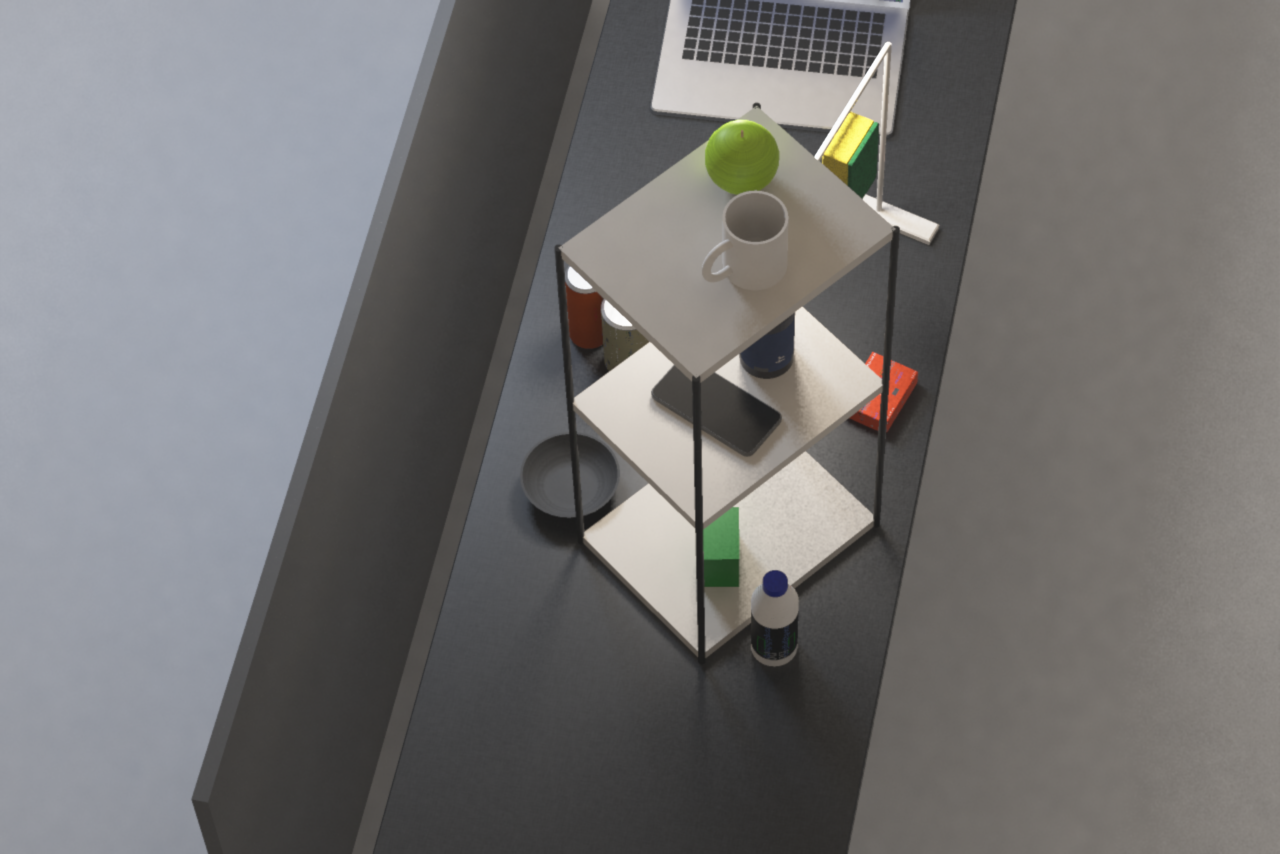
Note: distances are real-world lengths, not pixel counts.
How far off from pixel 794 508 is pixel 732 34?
0.75m

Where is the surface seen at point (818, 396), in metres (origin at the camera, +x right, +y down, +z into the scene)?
(0.206, -0.035, 3.956)

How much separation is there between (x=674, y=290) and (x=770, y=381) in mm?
334

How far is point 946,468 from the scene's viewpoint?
512.0cm

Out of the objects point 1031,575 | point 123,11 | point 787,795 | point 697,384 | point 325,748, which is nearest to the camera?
point 697,384

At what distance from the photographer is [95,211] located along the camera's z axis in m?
5.41

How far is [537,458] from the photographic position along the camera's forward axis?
4.28 meters

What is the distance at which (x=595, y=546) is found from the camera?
4.21 meters

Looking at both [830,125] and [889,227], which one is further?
[830,125]

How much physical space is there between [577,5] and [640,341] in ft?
4.35

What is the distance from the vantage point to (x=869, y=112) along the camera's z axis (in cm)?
456.0

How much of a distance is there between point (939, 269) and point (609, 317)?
46.5 cm

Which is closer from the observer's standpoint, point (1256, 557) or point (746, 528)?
point (746, 528)

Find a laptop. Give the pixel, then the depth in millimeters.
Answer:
(779,60), 4610 millimeters

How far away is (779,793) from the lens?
13.269ft

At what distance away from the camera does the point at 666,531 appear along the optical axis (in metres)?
4.22

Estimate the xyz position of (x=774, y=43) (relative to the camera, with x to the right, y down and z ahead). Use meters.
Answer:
(0.181, -0.517, 4.625)

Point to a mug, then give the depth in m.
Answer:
(751, 242), 3.595 m

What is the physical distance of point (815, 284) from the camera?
366.8 centimetres
